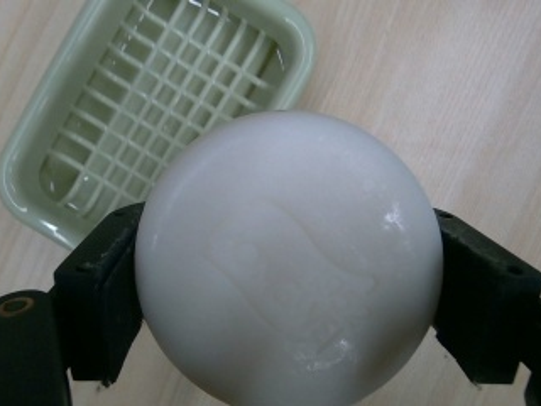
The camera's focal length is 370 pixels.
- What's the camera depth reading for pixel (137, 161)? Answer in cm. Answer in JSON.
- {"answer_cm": 15.4}
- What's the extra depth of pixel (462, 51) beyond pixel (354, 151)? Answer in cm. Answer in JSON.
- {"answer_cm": 9.8}
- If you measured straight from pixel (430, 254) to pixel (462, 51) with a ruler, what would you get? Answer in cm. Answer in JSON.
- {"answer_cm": 13.5}
